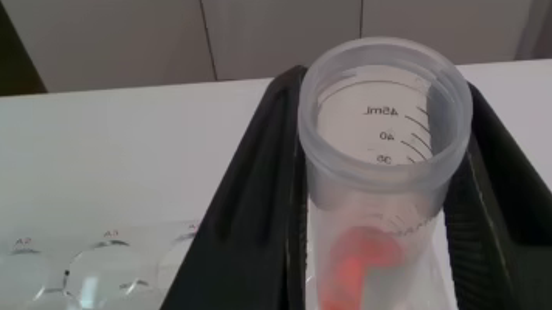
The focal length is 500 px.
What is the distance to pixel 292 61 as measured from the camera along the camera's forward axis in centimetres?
136.2

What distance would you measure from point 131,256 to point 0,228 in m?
0.149

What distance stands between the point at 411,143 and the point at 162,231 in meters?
0.143

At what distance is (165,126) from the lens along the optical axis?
1.213ft

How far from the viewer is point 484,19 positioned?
1.001 m

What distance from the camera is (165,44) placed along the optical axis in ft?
4.069

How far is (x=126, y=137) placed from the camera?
14.43 inches

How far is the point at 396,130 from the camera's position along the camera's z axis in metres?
0.115

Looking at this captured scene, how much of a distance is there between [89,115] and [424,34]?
931 mm

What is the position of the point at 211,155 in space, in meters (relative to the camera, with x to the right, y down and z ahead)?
(-0.043, 0.000, 0.348)

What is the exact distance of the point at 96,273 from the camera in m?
0.219

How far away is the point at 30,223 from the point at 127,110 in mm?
103

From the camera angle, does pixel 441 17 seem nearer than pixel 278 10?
Yes

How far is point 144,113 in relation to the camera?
1.247 feet

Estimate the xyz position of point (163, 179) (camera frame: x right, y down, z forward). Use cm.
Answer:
(-7.3, 1.5, 34.0)

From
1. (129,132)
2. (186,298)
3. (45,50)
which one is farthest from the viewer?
(45,50)
